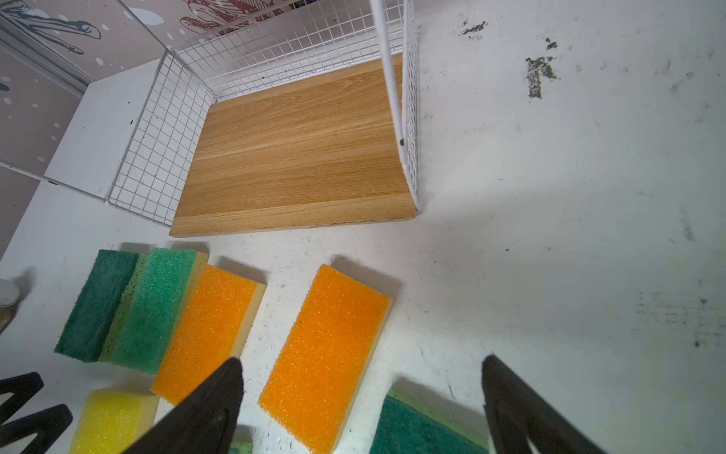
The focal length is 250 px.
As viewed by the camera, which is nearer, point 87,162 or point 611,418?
point 611,418

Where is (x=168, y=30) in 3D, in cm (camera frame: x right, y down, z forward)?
(-37.3, -34.6, 48.9)

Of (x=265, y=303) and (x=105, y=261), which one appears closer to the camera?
(x=265, y=303)

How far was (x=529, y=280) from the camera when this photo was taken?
0.19 meters

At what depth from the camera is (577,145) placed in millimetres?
212

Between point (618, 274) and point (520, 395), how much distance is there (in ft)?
0.56

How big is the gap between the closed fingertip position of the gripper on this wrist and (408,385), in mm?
125

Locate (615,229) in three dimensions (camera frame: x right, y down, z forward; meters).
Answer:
(0.185, 0.005, 0.186)

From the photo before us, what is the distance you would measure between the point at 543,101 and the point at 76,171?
2.356 feet

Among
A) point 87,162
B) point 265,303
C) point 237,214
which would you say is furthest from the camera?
point 87,162

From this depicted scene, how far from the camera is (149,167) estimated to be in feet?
1.28

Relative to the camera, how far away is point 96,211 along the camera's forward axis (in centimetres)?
39.6

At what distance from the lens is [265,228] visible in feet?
0.88

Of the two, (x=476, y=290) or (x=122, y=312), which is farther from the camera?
(x=122, y=312)

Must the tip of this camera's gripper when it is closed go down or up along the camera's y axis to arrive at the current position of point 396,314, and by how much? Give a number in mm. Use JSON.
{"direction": "down", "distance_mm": 21}

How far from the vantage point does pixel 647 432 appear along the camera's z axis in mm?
149

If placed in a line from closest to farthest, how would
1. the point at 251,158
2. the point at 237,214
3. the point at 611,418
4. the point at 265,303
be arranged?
the point at 611,418 → the point at 265,303 → the point at 237,214 → the point at 251,158

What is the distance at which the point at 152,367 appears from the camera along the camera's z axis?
9.88 inches

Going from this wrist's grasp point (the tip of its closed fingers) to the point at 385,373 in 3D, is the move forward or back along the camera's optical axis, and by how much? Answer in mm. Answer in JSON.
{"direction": "forward", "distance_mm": 108}

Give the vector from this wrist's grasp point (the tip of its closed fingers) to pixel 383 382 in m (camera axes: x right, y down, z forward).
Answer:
(0.018, 0.067, 0.106)

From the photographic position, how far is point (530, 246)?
7.83 inches

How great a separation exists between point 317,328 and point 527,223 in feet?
0.62

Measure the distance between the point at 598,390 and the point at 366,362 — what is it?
150 mm

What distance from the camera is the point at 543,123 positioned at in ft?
0.75

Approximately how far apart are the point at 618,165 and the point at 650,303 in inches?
3.83

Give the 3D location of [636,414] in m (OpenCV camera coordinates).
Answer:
(0.165, 0.108, 0.153)

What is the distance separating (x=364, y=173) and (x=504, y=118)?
14.0 cm
